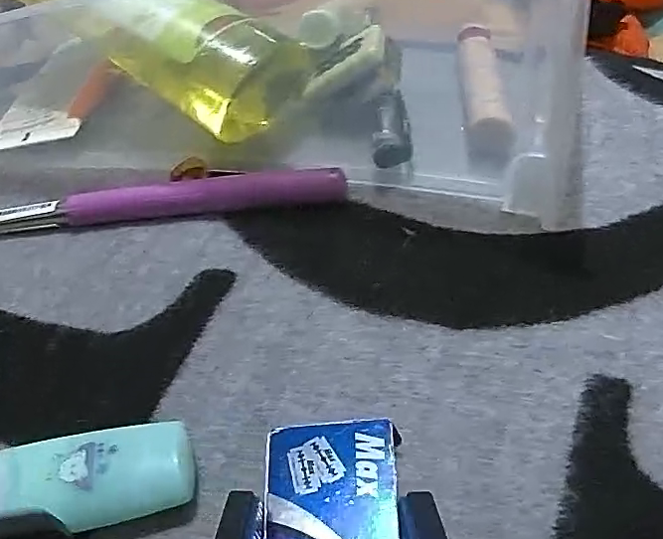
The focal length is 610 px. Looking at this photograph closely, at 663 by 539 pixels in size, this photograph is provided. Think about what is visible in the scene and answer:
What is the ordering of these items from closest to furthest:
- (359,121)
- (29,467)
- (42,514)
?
(42,514) < (29,467) < (359,121)

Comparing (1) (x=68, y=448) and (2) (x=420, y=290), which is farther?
(2) (x=420, y=290)

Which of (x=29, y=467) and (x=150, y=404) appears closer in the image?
(x=29, y=467)

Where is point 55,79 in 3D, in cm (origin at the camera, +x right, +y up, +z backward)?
(-9.8, 7.2, -20.0)

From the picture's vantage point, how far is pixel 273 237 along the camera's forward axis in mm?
185

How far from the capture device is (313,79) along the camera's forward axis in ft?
0.566

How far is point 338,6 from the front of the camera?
152mm

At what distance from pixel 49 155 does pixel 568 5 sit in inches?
7.87

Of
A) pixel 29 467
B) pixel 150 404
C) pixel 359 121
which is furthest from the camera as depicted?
pixel 359 121

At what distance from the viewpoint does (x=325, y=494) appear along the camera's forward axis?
11.5 cm

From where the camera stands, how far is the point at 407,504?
0.109 metres

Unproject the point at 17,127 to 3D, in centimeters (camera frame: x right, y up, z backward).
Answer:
(-12.8, 6.2, -22.6)

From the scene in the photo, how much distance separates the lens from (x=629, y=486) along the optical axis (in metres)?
0.118

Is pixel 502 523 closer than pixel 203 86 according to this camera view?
Yes

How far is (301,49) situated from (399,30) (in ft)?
0.095

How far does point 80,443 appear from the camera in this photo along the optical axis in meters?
0.126

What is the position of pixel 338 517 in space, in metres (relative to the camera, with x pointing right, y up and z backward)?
(0.001, -0.047, -0.112)

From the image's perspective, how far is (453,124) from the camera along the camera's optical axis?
16.9 cm

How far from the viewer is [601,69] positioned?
23.1 centimetres

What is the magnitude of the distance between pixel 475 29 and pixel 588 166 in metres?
0.075

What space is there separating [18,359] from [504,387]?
135 mm

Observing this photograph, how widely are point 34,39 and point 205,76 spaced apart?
6.7 centimetres

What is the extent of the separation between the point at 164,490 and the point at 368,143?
0.115 m
